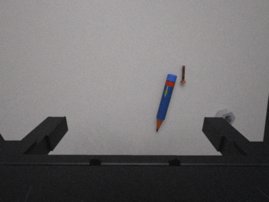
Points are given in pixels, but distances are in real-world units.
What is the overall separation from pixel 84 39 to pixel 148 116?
0.450 ft

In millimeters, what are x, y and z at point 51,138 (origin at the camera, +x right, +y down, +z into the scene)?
(-52, 23, 95)

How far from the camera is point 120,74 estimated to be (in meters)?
0.206

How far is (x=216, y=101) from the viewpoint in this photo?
0.245 m

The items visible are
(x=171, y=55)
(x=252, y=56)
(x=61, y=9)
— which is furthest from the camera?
(x=252, y=56)

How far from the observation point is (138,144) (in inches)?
9.82

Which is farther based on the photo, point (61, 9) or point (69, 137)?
point (69, 137)

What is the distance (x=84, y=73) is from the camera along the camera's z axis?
0.198 meters

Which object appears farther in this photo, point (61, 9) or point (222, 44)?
point (222, 44)

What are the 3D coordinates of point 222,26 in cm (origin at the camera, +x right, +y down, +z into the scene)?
(11.9, -10.0, 20.5)

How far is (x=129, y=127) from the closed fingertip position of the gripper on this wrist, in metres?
0.121

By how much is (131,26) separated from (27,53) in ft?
0.417

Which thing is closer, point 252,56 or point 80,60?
point 80,60

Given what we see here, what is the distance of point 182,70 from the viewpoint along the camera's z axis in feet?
0.714

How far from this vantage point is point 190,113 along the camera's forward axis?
0.245 meters

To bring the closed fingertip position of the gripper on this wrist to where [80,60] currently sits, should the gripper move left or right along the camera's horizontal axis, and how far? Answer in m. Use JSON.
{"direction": "left", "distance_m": 0.068}

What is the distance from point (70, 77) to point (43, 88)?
38mm

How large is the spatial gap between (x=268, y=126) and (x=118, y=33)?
316 mm

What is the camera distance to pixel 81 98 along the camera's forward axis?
0.208 metres

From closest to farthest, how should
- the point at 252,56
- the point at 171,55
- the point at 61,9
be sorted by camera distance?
the point at 61,9 < the point at 171,55 < the point at 252,56

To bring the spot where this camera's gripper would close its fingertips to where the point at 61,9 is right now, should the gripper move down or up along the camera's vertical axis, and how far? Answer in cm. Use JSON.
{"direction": "up", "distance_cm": 12.0}

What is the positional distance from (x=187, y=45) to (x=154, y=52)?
1.82 inches

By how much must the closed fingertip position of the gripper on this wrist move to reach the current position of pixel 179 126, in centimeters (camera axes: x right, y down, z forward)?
(7.4, 2.5, 13.3)

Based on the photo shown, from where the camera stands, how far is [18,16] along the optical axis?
0.167m

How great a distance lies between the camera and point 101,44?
18.9cm

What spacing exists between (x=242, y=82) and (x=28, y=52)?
302 millimetres

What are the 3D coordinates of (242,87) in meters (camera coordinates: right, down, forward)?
(0.173, -0.022, 0.243)
